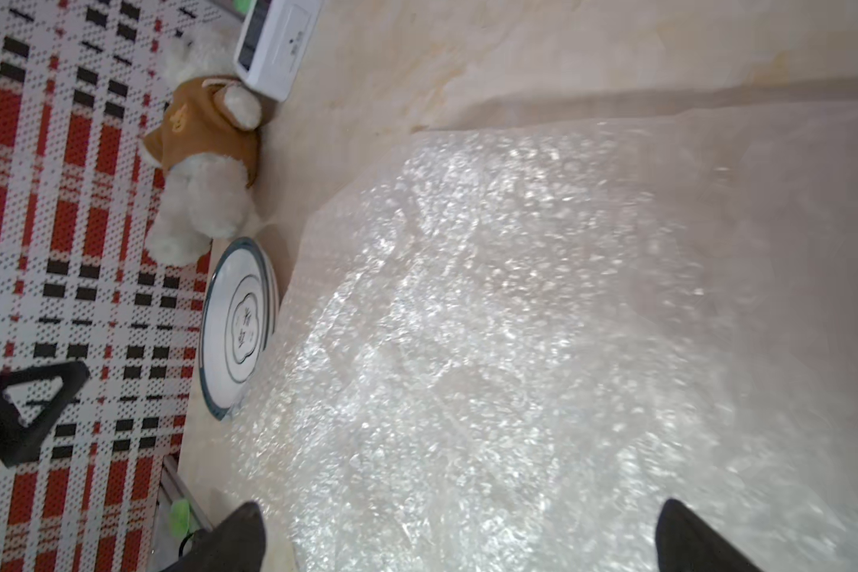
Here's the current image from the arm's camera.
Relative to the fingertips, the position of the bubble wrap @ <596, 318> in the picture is higher.
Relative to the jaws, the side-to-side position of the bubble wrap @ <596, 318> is 7.3 cm right.
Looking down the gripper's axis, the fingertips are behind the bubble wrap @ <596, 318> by 11.5 cm.
